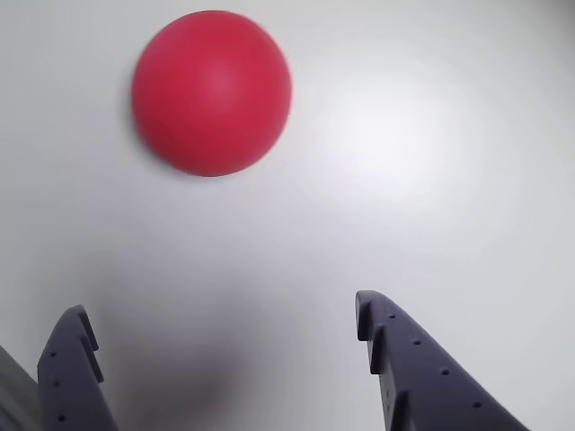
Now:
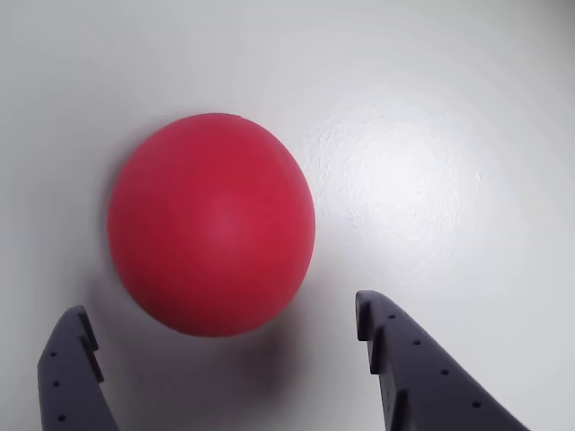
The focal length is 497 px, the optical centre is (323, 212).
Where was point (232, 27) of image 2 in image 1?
out of view
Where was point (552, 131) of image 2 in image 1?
[494, 45]
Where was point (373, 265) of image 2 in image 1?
[344, 148]
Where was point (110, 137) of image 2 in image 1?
[132, 59]
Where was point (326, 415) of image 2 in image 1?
[309, 284]
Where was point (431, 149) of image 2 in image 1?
[389, 57]
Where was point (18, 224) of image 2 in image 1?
[48, 136]
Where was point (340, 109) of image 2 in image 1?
[315, 29]
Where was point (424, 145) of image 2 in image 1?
[383, 55]
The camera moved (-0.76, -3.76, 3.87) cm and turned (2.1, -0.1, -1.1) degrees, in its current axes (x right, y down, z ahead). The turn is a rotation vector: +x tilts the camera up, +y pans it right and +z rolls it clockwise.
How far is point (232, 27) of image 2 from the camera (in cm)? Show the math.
In image 1: out of view, so can't triangulate
Depth by eye ≈ 16.8 cm
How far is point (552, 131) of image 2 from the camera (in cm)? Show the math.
In image 1: (494, 45)
Lens distortion: too large to triangulate
Depth by eye ≈ 17.1 cm
